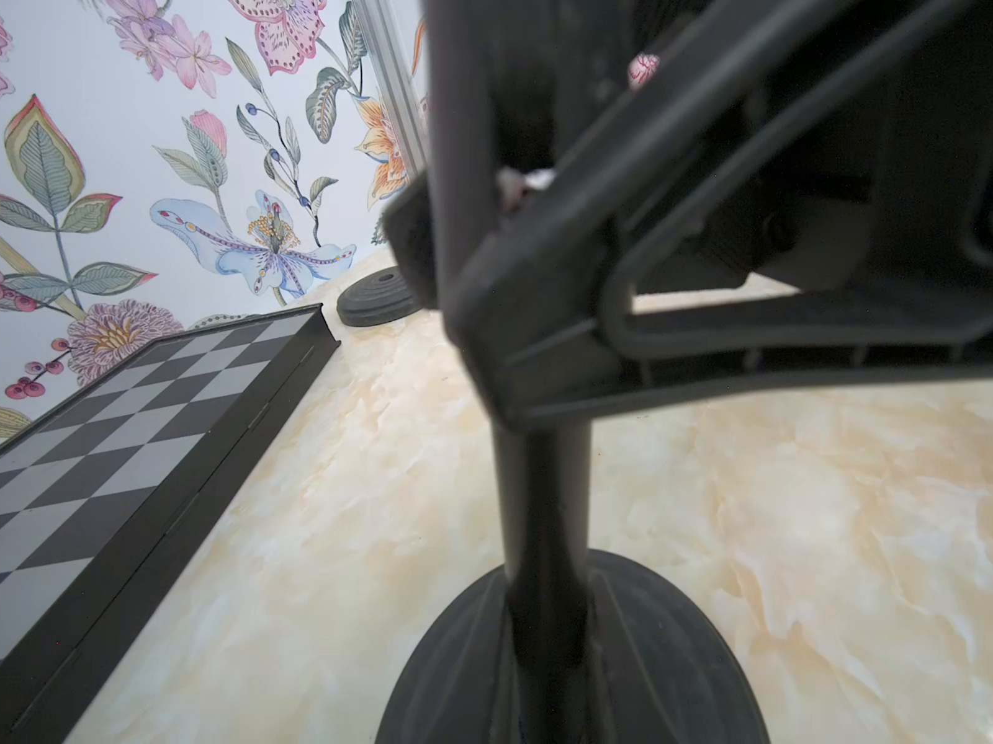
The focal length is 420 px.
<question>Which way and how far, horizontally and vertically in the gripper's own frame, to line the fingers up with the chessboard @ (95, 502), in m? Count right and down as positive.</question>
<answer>(-0.21, 0.06)</answer>
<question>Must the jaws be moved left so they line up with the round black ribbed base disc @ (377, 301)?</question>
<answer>Yes.</answer>
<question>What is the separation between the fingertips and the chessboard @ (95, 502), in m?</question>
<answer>0.24</answer>
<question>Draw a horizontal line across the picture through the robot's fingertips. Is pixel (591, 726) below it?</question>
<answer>Yes.</answer>
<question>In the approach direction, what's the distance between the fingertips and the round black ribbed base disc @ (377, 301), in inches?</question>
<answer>13</answer>
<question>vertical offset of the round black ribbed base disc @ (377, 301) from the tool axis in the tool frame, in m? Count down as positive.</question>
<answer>0.04</answer>
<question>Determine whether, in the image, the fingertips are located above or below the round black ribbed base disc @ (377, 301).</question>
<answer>Below.</answer>
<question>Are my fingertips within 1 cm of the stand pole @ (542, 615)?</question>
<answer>No.</answer>
